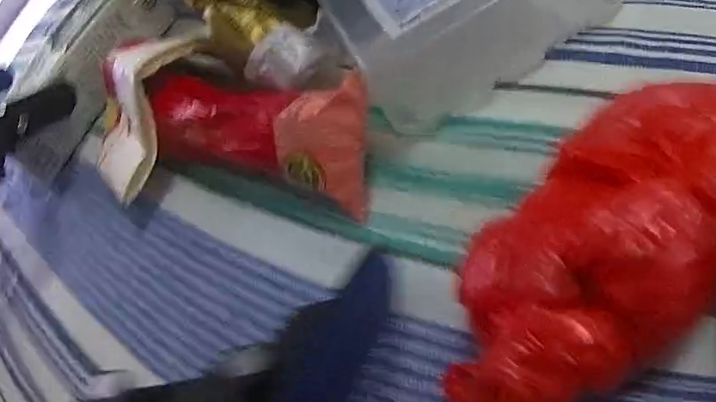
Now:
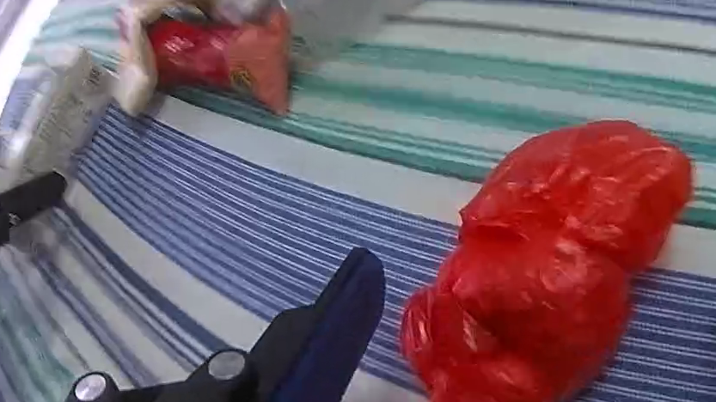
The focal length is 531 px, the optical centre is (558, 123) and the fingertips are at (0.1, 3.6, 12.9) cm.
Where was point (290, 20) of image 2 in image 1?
[366, 83]
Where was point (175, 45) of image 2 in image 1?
[188, 112]
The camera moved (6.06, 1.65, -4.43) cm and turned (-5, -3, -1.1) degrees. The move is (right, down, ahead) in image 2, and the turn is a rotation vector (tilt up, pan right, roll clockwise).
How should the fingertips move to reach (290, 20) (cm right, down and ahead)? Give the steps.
In image 1: (366, 83)
Lens distortion: too large to triangulate
Estimated depth ~ 18.6 cm
Right of the camera ~ -10.5 cm
Down from the camera ~ -4.0 cm
Offset = (right, down, depth) - fingertips = (-10.5, -4.0, 18.6) - (0.1, 3.6, 12.9) = (-10.6, -7.6, 5.7) cm
Is that point where the fingertips would close? no
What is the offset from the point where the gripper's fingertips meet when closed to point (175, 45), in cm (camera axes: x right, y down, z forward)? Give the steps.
In image 1: (188, 112)
Lens distortion: too large to triangulate
Estimated depth ~ 19.5 cm
Right of the camera ~ -17.6 cm
Down from the camera ~ -3.6 cm
Offset = (right, down, depth) - fingertips = (-17.6, -3.6, 19.5) - (0.1, 3.6, 12.9) = (-17.7, -7.2, 6.6) cm
Is that point where the fingertips would close? no
